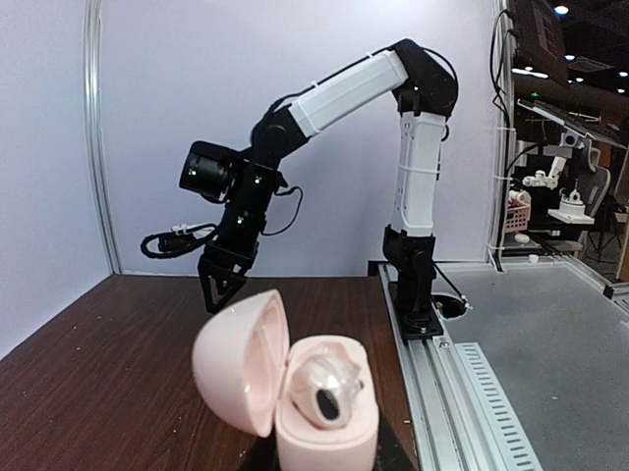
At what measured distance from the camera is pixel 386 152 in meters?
0.70

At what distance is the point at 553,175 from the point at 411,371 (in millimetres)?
1072

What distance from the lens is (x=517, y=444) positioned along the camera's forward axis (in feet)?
0.89

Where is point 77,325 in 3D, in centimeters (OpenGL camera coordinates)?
(-49.6, -16.1, -52.6)

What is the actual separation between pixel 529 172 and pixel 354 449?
1.27 m

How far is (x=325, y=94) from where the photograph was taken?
401mm

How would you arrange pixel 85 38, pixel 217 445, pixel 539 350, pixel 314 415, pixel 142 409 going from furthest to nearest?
pixel 85 38 → pixel 539 350 → pixel 142 409 → pixel 217 445 → pixel 314 415

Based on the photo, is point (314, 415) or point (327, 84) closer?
point (314, 415)

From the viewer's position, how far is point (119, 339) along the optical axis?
495 mm

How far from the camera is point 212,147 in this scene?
15.36 inches

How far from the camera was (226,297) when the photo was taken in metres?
0.43

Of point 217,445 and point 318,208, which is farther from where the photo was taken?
point 318,208

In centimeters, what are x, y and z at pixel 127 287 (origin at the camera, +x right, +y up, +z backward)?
(-47.3, -10.0, -70.0)

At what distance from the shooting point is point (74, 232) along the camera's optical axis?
663 mm

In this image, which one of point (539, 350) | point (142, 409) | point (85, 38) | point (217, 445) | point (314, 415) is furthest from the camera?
point (85, 38)

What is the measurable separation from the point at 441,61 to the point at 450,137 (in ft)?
0.57

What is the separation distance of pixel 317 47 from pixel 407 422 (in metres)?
0.71

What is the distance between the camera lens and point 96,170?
0.73 m

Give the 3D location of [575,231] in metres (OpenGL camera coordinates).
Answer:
(1.008, 0.058, -1.055)

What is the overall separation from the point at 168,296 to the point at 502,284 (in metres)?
0.72

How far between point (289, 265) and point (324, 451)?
2.429 ft

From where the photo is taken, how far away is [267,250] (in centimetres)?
78.9
